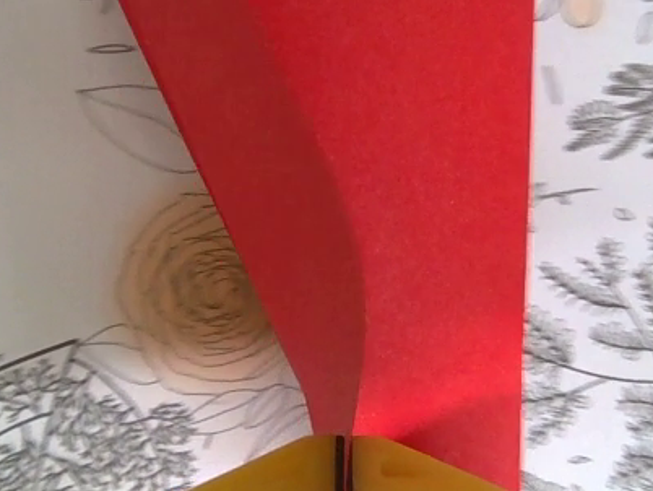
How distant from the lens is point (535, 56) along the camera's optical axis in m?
0.14

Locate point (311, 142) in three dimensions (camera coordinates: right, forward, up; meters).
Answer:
(-0.003, 0.125, 0.020)

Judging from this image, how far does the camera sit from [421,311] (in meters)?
0.14

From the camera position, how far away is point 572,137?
142mm

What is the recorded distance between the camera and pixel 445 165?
13.3 centimetres

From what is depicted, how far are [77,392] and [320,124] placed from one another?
2.73 inches

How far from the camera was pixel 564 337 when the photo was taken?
0.15 metres

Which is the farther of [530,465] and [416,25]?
[530,465]

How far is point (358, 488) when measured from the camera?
7.4 centimetres

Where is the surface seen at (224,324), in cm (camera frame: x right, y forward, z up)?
(-2.0, 12.6, -1.6)

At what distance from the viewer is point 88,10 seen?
0.11 metres

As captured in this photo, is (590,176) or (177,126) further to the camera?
(590,176)

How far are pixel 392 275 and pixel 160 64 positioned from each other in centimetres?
6.2

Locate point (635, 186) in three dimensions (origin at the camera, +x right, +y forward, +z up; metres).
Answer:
(0.073, 0.148, 0.014)

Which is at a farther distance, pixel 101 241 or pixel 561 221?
pixel 561 221

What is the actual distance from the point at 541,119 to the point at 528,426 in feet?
0.23

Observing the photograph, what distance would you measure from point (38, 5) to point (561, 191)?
0.11 meters

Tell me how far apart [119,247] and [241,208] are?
2.4 centimetres

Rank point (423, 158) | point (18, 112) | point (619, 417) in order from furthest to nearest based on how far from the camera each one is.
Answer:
point (619, 417) > point (423, 158) > point (18, 112)

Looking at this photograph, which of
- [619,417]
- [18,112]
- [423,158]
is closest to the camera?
[18,112]

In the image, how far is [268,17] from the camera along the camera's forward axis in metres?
0.12

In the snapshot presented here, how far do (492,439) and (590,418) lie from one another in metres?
0.03

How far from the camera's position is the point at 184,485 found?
0.421 feet
